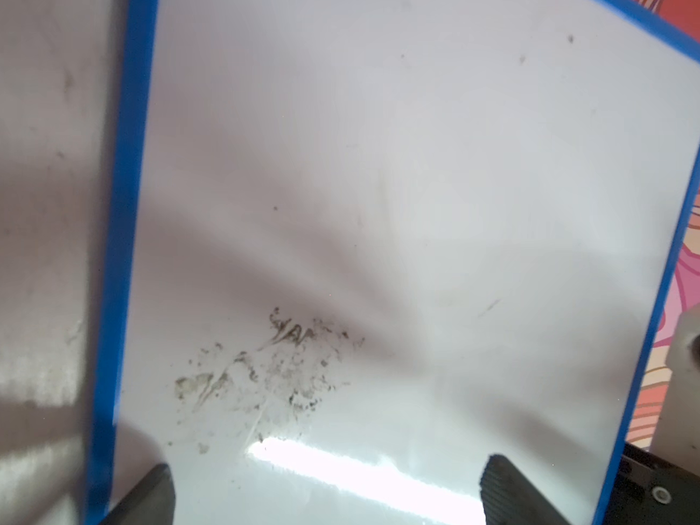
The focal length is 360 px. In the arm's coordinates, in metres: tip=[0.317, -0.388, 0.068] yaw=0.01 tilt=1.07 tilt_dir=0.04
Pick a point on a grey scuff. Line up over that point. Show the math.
Grey scuff: at (272, 365)
Spot straight below the gripper: (223, 437)
Offset right in the picture ≈ 0.017 m
Offset up in the picture ≈ 0.017 m
Picture right, in the arm's axes = (cos(yaw), sin(yaw)) = (cos(0.01), sin(0.01)) = (1.000, 0.010)
Picture up, in the arm's axes = (-sin(yaw), cos(yaw)) = (-0.010, 1.000)
Move = offset right × picture right + offset up × picture up = 0.017 × (1.000, 0.010) + 0.017 × (-0.010, 1.000) = (0.017, 0.017) m
Target = tip + move = (0.317, -0.388) + (0.017, 0.017) = (0.334, -0.371) m
Length of the move = √(0.017² + 0.017²) = 0.024 m
Already lined up (within 0.02 m)? 0.024 ≥ 0.02, so no
